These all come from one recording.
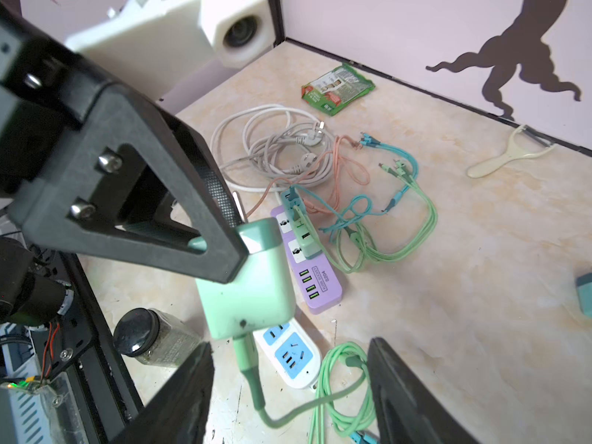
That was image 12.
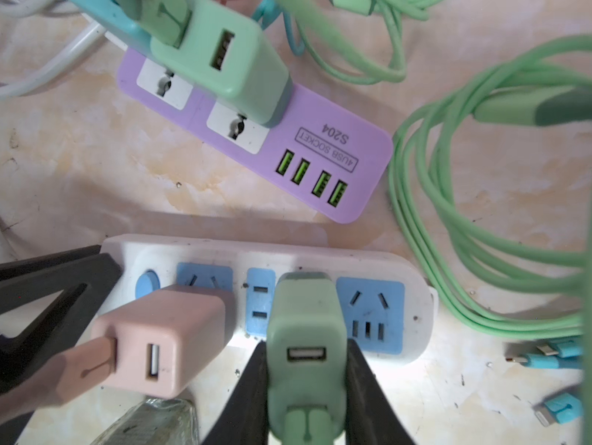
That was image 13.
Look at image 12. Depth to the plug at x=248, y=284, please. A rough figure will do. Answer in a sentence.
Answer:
The z-distance from the camera to the plug at x=248, y=284 is 110 mm.
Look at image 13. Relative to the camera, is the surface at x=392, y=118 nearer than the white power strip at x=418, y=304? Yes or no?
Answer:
No.
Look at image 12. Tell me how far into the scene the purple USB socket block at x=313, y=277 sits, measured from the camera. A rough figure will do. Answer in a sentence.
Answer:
The depth of the purple USB socket block at x=313, y=277 is 338 mm.
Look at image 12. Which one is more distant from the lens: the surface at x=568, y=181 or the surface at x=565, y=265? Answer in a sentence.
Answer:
From the camera's viewpoint, the farther of the surface at x=568, y=181 and the surface at x=565, y=265 is the surface at x=568, y=181.
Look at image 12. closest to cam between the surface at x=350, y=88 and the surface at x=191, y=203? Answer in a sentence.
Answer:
Looking at the surface at x=350, y=88 and the surface at x=191, y=203, the camera sits closer to the surface at x=191, y=203.
